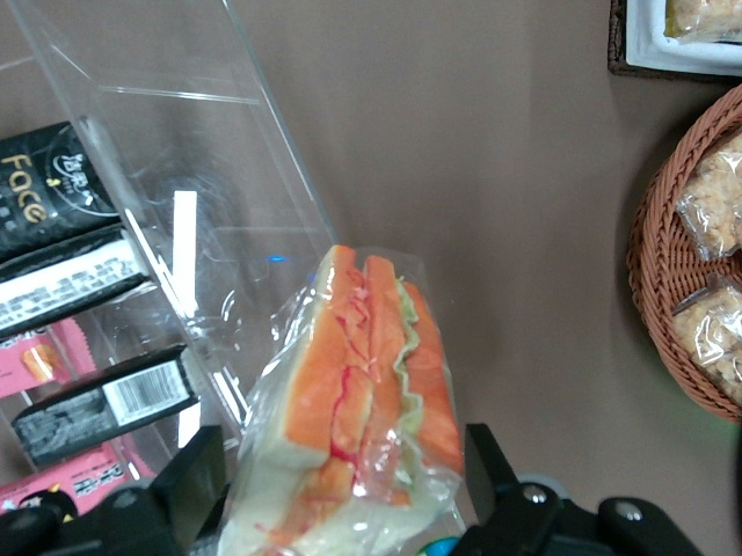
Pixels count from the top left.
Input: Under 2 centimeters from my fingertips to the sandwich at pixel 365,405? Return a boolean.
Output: False
